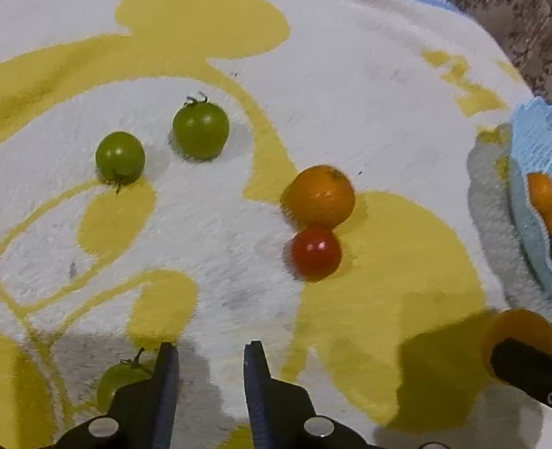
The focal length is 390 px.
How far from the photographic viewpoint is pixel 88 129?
228 millimetres

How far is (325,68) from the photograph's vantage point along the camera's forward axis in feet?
0.983

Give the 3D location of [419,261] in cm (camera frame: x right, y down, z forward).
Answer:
(9.5, 2.2, 24.1)

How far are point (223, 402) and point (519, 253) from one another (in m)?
0.246

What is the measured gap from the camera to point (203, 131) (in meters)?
0.220

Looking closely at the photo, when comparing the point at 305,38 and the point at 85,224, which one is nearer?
the point at 85,224

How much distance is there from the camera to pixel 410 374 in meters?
0.208

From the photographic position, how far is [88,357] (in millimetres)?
172

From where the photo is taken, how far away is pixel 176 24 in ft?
0.953

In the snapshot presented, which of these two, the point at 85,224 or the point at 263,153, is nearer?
the point at 85,224

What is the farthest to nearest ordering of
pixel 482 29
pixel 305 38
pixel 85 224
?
pixel 482 29 → pixel 305 38 → pixel 85 224

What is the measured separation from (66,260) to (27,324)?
0.139ft

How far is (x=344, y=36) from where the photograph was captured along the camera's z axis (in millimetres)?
327

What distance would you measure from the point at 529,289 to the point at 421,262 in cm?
10.5

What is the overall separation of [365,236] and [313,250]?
0.169 feet

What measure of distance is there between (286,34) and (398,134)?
0.131 metres

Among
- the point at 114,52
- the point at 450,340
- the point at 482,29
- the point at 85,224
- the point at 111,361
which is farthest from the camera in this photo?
the point at 482,29

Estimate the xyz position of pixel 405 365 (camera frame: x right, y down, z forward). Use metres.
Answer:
(0.080, 0.081, 0.210)

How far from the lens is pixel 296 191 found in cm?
21.7

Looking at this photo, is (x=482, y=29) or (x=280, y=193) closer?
(x=280, y=193)

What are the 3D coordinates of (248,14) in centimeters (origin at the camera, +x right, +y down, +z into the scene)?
(-1.8, -19.3, 31.7)

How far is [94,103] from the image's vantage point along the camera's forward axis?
0.776ft

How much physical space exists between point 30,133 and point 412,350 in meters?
0.281
